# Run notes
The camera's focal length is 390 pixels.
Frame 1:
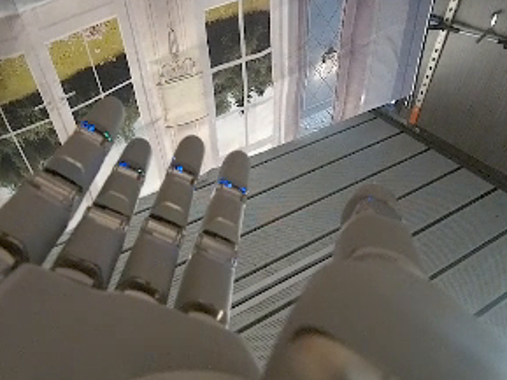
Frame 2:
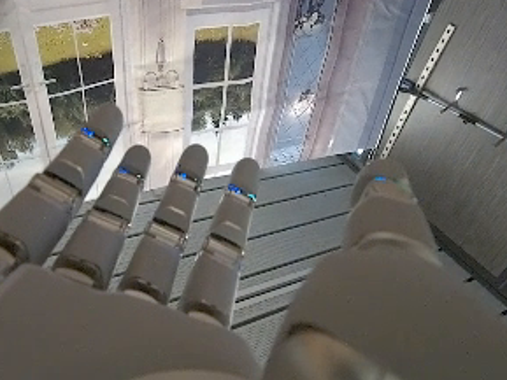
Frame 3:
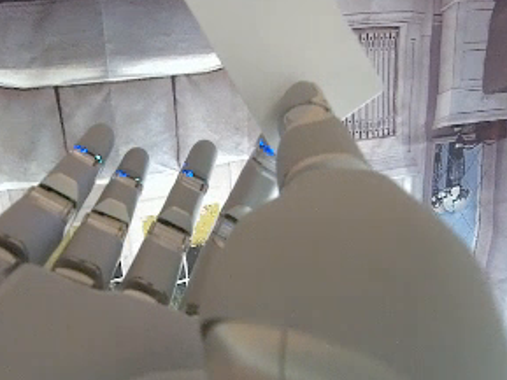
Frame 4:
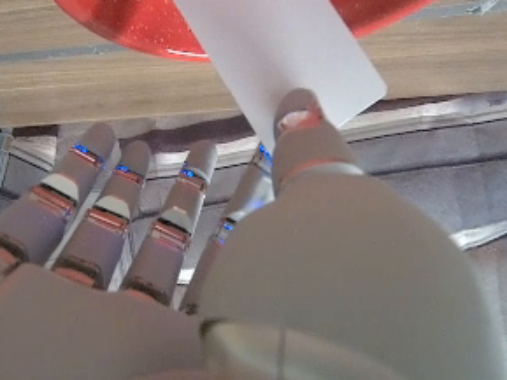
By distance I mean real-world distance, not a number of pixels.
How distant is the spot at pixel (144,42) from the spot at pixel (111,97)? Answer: Roughly 0.29m.
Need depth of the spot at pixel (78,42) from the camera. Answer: Roughly 0.31m.
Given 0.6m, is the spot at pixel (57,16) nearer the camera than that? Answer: Yes.
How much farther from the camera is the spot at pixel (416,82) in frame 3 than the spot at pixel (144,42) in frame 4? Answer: 0.61m.
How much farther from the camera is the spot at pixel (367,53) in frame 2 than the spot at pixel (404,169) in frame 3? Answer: 0.36m.
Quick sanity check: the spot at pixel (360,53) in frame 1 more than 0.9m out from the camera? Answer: Yes.
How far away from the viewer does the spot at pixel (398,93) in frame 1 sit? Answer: Roughly 1.38m.
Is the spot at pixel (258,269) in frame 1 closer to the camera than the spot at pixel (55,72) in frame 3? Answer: No.
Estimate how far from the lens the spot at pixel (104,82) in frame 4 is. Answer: Roughly 0.41m.
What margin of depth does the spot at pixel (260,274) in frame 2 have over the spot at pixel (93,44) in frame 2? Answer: Roughly 1.13m.
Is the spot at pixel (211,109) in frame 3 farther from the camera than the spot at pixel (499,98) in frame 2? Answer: No.
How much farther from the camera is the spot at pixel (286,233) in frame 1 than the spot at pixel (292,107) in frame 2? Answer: 0.78m.
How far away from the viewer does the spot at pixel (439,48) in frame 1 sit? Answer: Roughly 2.35m.
